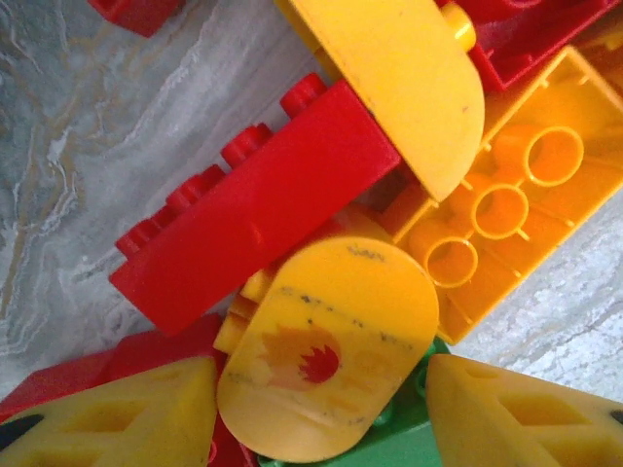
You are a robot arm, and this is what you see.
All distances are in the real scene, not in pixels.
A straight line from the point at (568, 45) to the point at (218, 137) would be 0.081 m long.
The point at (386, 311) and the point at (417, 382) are 0.029 m apart.
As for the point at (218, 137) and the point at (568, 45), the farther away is the point at (218, 137).
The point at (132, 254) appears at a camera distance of 0.081 m.
